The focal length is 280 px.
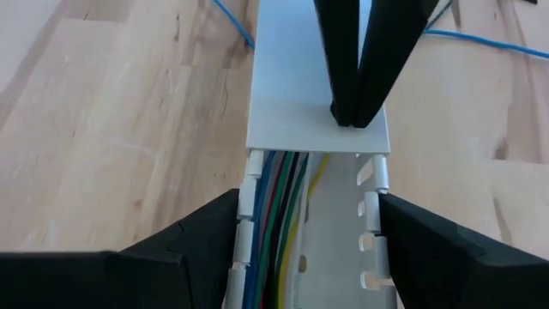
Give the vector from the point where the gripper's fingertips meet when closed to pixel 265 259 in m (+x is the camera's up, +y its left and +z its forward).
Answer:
(-0.022, 0.015, 0.001)

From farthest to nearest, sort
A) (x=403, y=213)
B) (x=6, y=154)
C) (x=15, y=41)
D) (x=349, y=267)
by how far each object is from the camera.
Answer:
1. (x=15, y=41)
2. (x=6, y=154)
3. (x=349, y=267)
4. (x=403, y=213)

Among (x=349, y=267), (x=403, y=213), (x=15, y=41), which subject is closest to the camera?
(x=403, y=213)

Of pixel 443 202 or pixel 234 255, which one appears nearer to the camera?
pixel 234 255

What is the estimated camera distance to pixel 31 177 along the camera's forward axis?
14.0 centimetres

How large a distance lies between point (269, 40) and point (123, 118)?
0.095 metres

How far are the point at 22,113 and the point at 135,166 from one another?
7.7cm

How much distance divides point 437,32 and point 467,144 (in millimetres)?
84

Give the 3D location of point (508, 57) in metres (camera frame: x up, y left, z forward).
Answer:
(0.065, -0.149, 0.178)

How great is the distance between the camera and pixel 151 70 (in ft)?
0.556

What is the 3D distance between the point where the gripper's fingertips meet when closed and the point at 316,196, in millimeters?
30

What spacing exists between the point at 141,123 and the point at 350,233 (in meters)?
0.126

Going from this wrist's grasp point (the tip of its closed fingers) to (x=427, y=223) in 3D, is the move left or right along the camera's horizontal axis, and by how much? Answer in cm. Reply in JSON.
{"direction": "right", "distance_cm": 3.1}

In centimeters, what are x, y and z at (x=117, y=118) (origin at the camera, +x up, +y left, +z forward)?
(2.2, 9.0, 15.5)

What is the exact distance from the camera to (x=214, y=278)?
7.7 cm

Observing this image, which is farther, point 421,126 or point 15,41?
point 15,41

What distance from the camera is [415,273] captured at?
7.2 cm

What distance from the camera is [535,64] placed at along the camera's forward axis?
6.90 inches

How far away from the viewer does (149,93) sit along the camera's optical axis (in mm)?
162

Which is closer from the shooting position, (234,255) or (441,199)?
(234,255)

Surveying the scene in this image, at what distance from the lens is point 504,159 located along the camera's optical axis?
0.148 meters

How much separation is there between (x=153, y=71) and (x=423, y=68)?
16.7 cm

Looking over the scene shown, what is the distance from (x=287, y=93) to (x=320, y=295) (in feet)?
0.284

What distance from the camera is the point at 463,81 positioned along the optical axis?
169 mm

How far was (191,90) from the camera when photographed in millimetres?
164

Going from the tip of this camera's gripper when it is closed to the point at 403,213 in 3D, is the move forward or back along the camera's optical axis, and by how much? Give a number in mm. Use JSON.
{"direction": "back", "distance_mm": 28}

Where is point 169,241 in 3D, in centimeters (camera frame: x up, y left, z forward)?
(-2.0, 2.5, 6.5)
